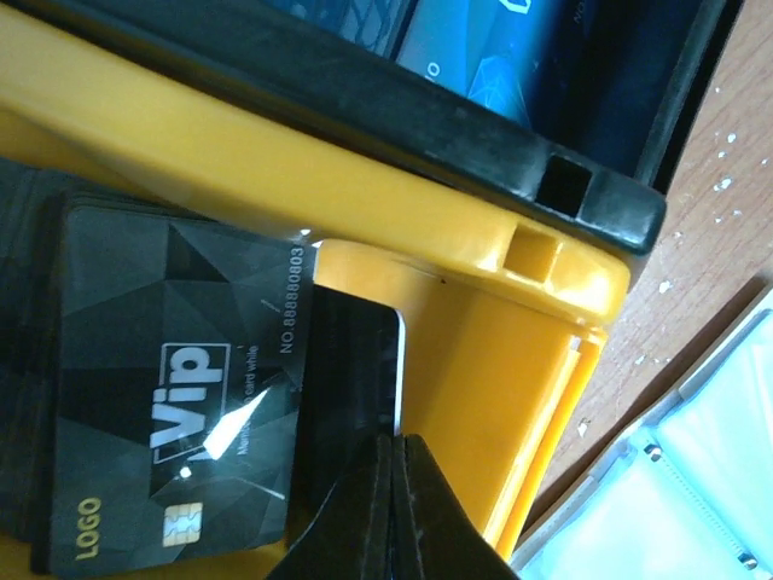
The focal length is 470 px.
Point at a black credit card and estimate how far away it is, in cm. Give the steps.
Position in the image: (184, 326)
Opposite edges: (60, 385), (297, 405)
Apparent size = sqrt((297 - 60)^2 + (405 - 385)^2) = 238 px
True size ≈ 5.0 cm
Depth = focal length * true size / apparent size = 470 * 5.0 / 238 = 9.9 cm
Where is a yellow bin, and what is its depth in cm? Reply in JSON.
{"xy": [401, 242], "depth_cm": 6.3}
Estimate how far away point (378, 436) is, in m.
0.091
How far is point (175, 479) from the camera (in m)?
0.106
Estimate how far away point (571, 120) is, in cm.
12.9
